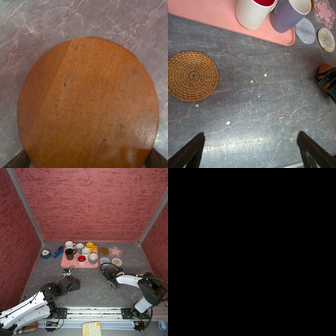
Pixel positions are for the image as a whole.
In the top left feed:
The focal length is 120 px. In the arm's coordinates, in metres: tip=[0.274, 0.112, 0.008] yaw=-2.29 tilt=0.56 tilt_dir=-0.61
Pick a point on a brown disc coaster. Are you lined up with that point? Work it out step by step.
Brown disc coaster: at (87, 105)
Spot straight below the gripper: (85, 156)
Offset right in the image ≈ 0.003 m
Offset up in the image ≈ 0.038 m
Image right, in the arm's axes = (cos(yaw), sin(yaw)) = (cos(-2.29), sin(-2.29)) = (-0.659, -0.752)
Image up, in the arm's axes = (-sin(yaw), cos(yaw)) = (0.752, -0.659)
Move = offset right × image right + offset up × image up = 0.003 × (-0.659, -0.752) + 0.038 × (0.752, -0.659) = (0.027, -0.027) m
Target = tip + move = (0.274, 0.112) + (0.027, -0.027) = (0.301, 0.085) m
Distance to move = √(0.027² + (-0.027)²) = 0.038 m
Lined up (within 0.02 m)? 0.038 ≥ 0.02, so no
